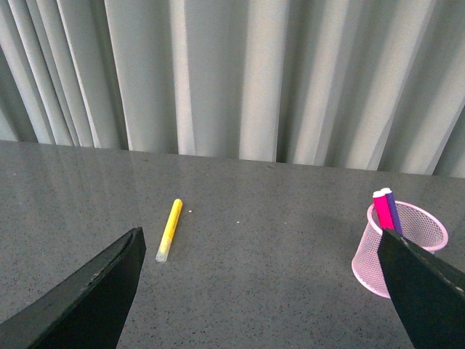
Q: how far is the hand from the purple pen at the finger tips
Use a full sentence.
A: From the fingertips, the distance to the purple pen comes to 30.1 centimetres.
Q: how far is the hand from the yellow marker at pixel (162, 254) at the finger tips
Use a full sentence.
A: From the fingertips, the distance to the yellow marker comes to 34.3 centimetres.
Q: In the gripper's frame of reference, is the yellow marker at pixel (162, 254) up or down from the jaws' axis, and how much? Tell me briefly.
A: Shift 23.2 centimetres down.
